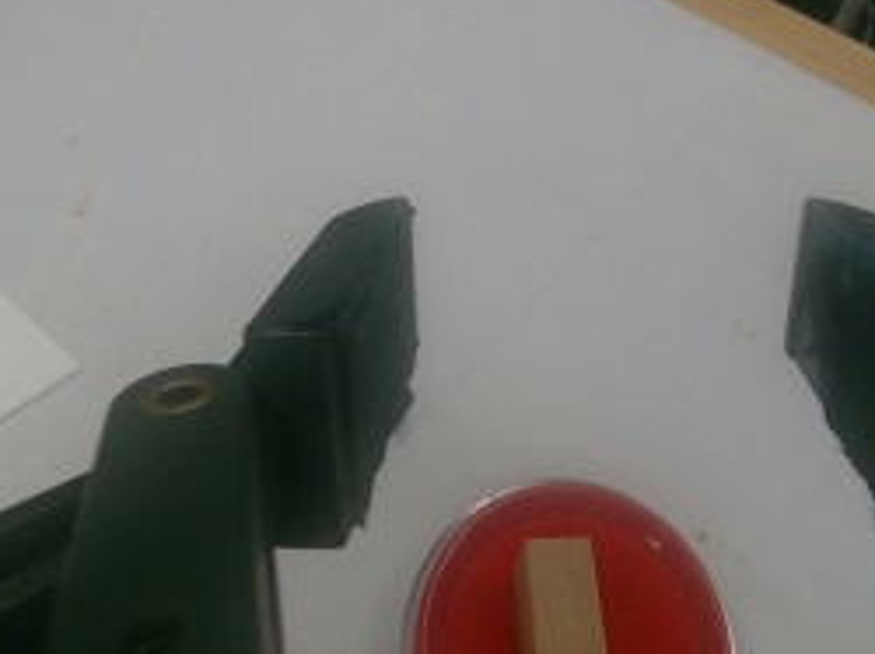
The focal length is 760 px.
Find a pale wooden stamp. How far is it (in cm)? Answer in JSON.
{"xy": [558, 599], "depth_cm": 16.1}
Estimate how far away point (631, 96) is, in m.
0.35
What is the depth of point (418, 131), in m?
0.31
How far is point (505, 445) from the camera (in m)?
0.22
